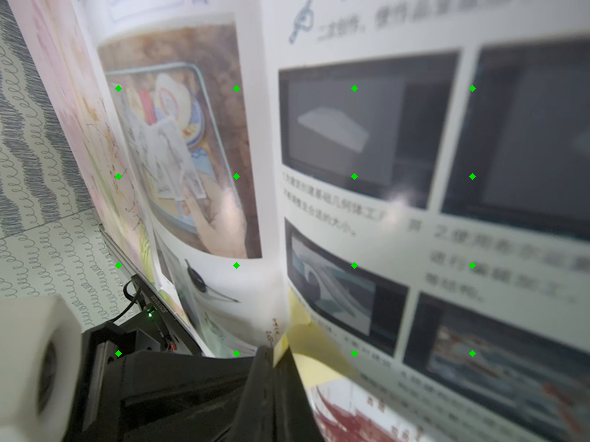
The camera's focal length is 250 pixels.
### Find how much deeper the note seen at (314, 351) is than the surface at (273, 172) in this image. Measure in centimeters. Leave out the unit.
2.2

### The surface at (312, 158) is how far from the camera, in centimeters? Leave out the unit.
6.9

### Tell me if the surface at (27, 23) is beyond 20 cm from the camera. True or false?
true

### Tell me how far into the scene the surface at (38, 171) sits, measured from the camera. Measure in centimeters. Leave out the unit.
40.9

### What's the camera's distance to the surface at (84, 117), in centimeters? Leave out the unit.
25.4

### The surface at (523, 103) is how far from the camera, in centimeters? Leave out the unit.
4.4

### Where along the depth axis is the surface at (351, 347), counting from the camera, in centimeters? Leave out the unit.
9.9

